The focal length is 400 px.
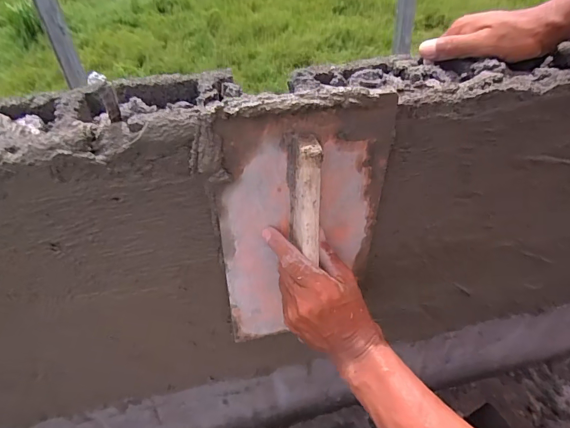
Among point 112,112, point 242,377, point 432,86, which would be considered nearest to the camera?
point 112,112

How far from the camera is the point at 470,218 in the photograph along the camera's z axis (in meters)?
0.480

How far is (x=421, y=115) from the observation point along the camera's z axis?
37.4 centimetres

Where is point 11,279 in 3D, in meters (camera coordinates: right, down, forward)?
(-0.278, 0.067, 0.418)

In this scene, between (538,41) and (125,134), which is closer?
(125,134)

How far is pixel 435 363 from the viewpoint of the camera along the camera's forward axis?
73.1 cm

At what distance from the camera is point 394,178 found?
420mm

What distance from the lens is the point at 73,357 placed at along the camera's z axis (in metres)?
0.523

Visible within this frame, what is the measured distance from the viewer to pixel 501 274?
22.69 inches

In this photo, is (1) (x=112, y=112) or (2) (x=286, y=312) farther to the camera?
(2) (x=286, y=312)

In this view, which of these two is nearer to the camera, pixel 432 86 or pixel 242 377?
pixel 432 86

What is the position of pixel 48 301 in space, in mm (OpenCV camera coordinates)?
(-261, 96, 450)

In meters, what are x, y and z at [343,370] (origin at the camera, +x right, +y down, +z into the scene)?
(0.060, 0.160, 0.409)

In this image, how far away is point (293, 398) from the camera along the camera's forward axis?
70.9 cm

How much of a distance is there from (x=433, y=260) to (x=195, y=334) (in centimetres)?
32.7

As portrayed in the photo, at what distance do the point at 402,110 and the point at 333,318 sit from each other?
0.676 feet

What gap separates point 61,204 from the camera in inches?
14.28

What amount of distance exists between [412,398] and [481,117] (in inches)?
10.89

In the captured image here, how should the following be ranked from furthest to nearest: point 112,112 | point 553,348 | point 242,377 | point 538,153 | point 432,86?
point 553,348 > point 242,377 > point 538,153 > point 432,86 > point 112,112

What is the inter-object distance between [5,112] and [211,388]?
1.517ft

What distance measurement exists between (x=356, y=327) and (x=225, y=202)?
179 millimetres

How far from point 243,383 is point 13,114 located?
0.478 metres

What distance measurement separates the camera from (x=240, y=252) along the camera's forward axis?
424mm
